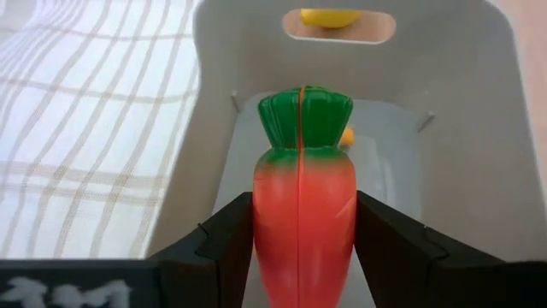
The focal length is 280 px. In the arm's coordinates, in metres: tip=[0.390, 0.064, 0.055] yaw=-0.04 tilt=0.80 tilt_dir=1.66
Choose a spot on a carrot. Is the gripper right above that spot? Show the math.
Carrot: pixel (302, 205)
Where the gripper would land: (300, 200)
Gap right in the image ≈ 0.001 m
Gap up in the image ≈ -0.006 m
Image right, in the arm's axes = (cos(yaw), sin(yaw)) = (cos(-0.04), sin(-0.04)) = (0.999, -0.040)
Image up, in the arm's axes = (-sin(yaw), cos(yaw)) = (0.040, 0.999)
Move = gap right · image right + gap up · image up = 0.001 · (0.999, -0.040) + (-0.006) · (0.040, 0.999) = (0.001, -0.006) m
Goal = tip + move = (0.390, 0.064) + (0.001, -0.006) = (0.391, 0.058) m
Distance to move = √(0.001² + (-0.006)²) = 0.006 m
Lined up (within 0.02 m)? 0.006 < 0.02, so yes
